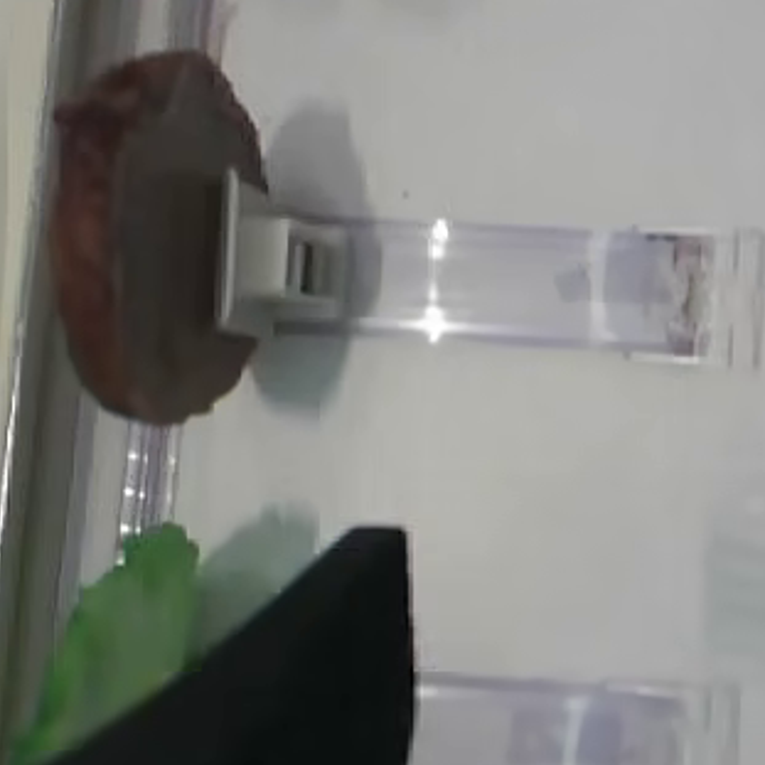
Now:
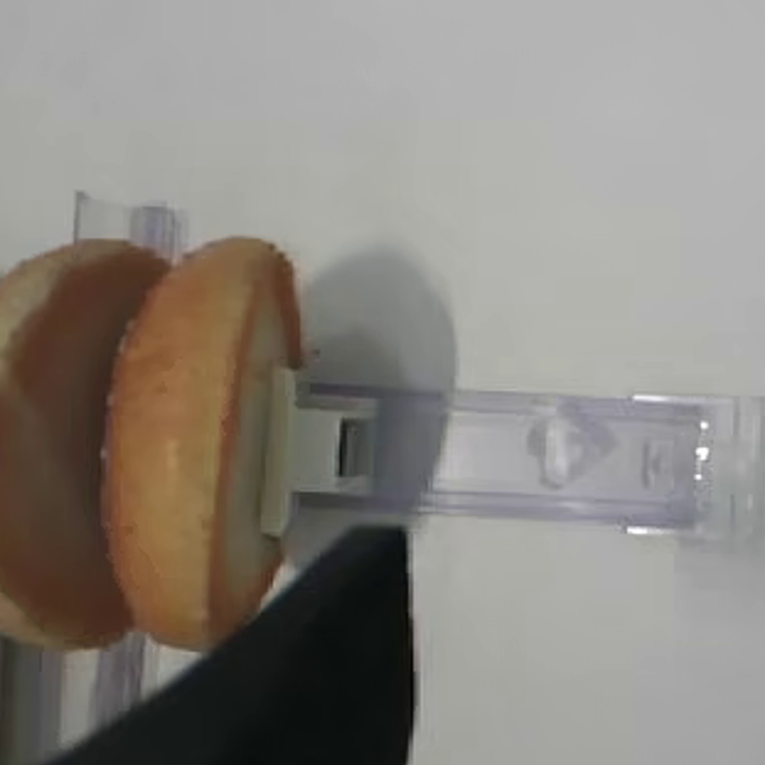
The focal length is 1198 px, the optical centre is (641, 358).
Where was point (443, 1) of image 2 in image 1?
out of view
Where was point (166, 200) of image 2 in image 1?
out of view
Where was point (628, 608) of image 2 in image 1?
out of view
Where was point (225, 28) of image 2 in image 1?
out of view
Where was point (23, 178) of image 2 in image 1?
out of view
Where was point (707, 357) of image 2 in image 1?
out of view
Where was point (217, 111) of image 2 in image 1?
out of view
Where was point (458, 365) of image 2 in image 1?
out of view
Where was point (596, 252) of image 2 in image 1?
out of view
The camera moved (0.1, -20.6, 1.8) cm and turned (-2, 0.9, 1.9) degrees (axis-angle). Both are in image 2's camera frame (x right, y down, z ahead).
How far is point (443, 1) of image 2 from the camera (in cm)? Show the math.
Same point in image 1: out of view, so can't triangulate
Estimated depth ≈ 33.6 cm
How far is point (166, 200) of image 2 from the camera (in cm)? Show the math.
Same point in image 1: out of view, so can't triangulate
Estimated depth ≈ 33.9 cm
